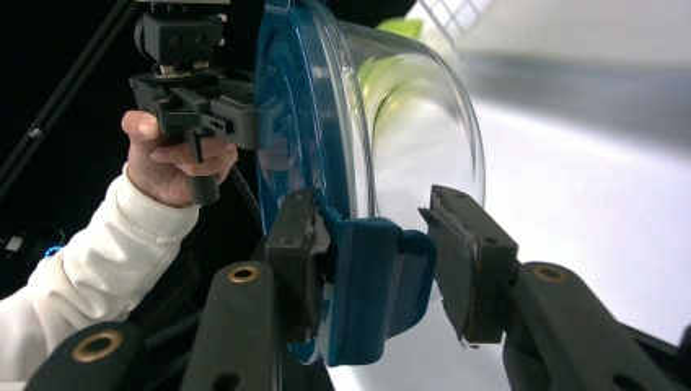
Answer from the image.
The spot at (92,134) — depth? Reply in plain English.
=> The camera's distance to the spot at (92,134) comes out to 105.6 cm.
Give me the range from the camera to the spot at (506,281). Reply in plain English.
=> The depth of the spot at (506,281) is 7.3 cm.
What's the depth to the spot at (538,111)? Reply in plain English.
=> In camera coordinates, the spot at (538,111) has a depth of 27.3 cm.
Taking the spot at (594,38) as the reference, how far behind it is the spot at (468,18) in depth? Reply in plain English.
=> The camera's distance to the spot at (468,18) is greater than its distance to the spot at (594,38) by 13.3 cm.
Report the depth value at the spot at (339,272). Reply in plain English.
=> The spot at (339,272) sits 8.1 cm from the camera.
